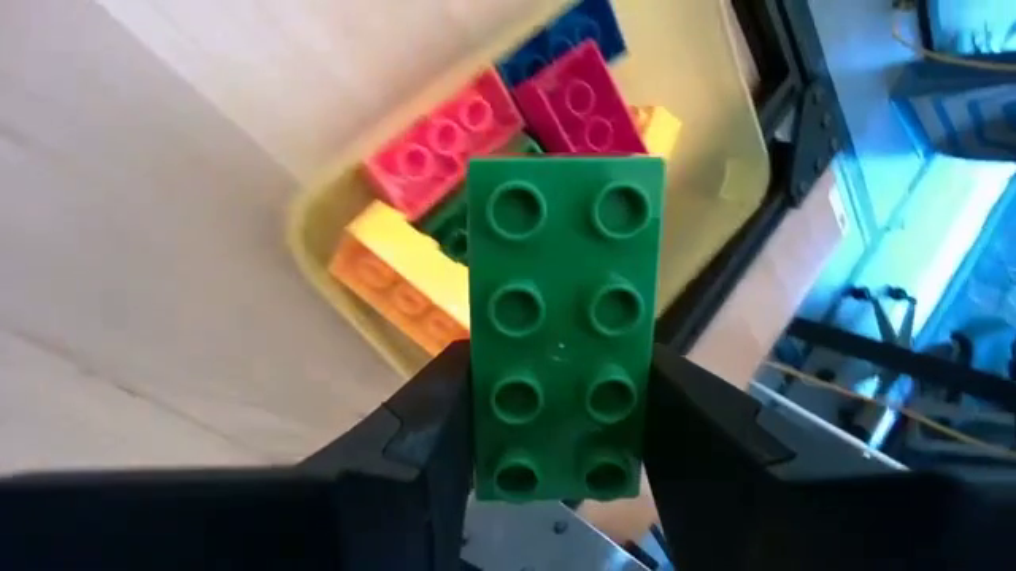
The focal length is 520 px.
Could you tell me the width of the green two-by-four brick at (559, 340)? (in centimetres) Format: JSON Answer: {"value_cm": 3}
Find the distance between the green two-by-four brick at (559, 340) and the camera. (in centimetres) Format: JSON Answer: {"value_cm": 9}
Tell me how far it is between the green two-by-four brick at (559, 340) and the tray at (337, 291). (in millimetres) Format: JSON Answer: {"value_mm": 150}
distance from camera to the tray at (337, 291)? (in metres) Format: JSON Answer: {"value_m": 0.21}
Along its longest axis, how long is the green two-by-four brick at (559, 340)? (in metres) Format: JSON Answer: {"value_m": 0.06}
